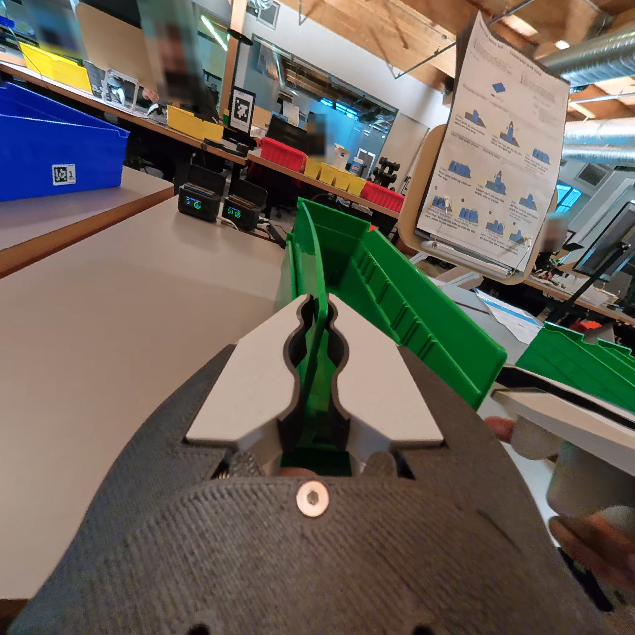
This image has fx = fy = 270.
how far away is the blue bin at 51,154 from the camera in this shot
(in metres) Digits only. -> 0.38
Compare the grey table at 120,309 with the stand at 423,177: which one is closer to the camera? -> grey table
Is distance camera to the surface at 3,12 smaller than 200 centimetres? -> Nope
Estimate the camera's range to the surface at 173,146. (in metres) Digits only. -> 1.59
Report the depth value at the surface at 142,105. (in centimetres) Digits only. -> 165
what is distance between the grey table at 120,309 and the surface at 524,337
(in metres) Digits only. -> 0.89
